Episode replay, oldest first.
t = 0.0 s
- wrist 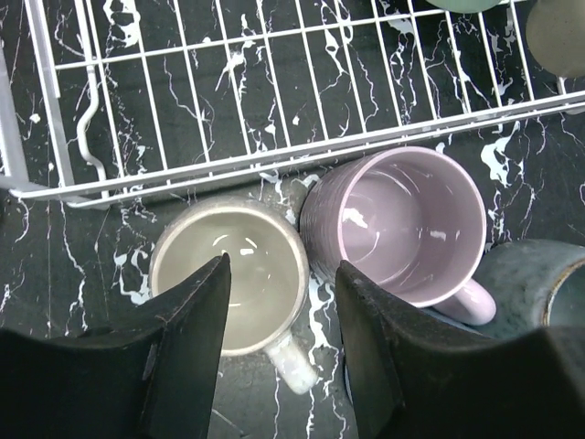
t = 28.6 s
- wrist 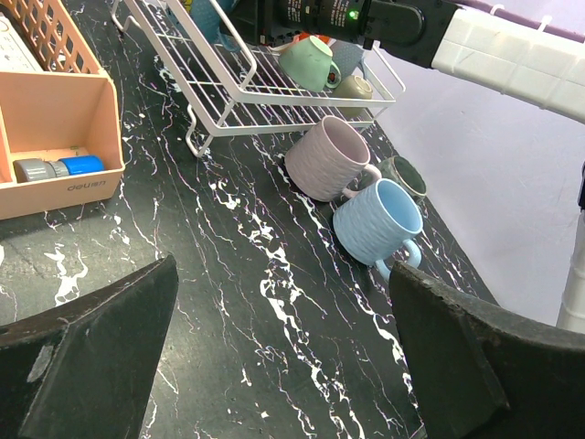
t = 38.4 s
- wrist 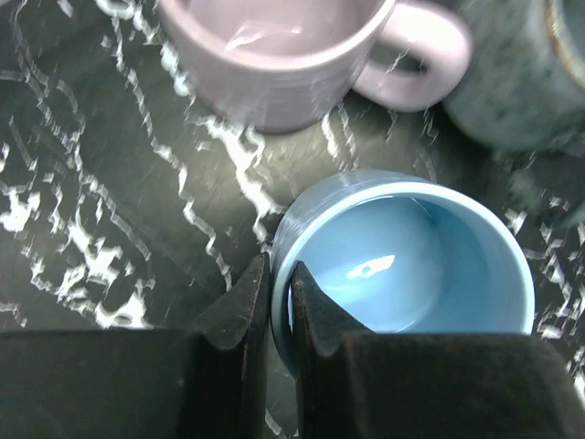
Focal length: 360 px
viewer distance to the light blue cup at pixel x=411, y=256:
0.186 m.
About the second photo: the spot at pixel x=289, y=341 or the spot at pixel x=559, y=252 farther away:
The spot at pixel x=559, y=252.
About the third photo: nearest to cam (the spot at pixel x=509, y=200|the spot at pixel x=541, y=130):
The spot at pixel x=541, y=130.
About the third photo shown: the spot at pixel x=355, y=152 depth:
0.208 m.
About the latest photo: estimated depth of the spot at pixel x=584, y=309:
0.225 m.
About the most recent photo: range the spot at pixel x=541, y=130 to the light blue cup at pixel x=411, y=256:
0.080 m.
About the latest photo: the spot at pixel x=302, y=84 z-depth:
0.132 m.
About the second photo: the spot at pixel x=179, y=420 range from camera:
0.268 m.
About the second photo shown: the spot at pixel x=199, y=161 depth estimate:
0.433 m.
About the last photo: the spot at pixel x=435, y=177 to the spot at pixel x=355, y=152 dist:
0.051 m.
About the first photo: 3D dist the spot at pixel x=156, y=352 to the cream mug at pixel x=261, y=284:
0.146 m.
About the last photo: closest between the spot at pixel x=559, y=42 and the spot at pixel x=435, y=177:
The spot at pixel x=559, y=42.
